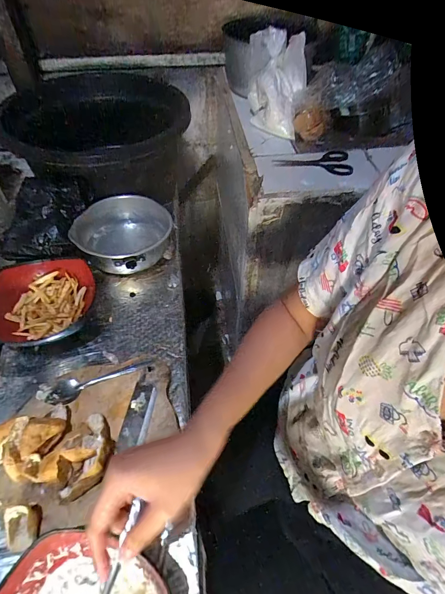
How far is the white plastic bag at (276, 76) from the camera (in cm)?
70.3
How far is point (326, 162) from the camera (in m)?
0.64
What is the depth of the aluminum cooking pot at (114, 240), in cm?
69.4
